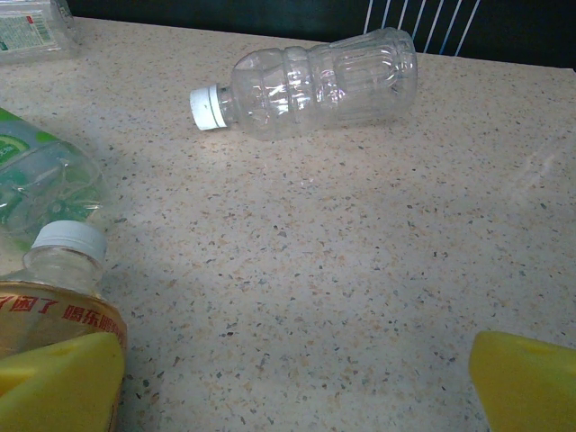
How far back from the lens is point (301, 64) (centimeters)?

24.1 centimeters

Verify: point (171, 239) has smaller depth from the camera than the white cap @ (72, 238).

no

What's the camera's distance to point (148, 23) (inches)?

16.3 inches

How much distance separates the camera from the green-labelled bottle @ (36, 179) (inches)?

6.6 inches

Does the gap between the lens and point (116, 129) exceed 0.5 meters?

no

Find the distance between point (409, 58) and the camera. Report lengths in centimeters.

23.7 centimeters

